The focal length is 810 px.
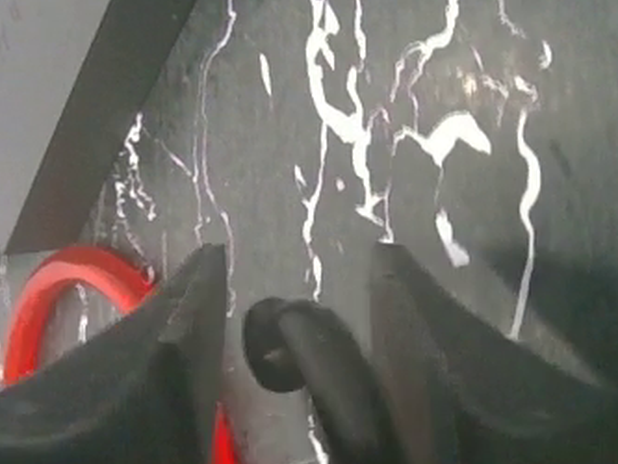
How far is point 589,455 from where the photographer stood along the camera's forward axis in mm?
40

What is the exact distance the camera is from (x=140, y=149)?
253mm

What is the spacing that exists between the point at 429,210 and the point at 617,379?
0.048m

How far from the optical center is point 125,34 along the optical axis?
0.725 feet

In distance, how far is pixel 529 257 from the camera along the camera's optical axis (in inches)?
5.77

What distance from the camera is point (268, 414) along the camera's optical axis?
0.214 m

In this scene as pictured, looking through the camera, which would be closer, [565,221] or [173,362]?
[173,362]

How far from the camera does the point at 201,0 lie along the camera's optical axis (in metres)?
0.218

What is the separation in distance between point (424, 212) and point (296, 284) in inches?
1.84

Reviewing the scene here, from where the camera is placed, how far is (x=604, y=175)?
0.437 feet

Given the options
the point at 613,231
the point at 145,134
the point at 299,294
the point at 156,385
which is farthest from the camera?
the point at 145,134

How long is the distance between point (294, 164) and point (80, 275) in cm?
10.9

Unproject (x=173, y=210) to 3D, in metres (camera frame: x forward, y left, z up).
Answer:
(0.240, 0.040, 0.007)

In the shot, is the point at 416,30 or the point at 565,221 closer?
the point at 565,221

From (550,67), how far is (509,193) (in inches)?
0.95

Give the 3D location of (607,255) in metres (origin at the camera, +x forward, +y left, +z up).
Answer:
(0.134, -0.050, -0.004)

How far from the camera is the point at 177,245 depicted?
0.241 metres

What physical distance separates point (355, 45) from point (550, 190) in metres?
0.057

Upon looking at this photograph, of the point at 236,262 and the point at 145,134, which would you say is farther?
the point at 145,134

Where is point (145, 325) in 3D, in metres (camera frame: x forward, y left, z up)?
(0.101, 0.020, -0.011)

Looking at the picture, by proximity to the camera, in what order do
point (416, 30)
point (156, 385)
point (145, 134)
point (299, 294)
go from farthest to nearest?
point (145, 134) > point (299, 294) > point (416, 30) > point (156, 385)

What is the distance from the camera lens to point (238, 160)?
0.212 meters

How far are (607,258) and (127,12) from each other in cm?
14.2
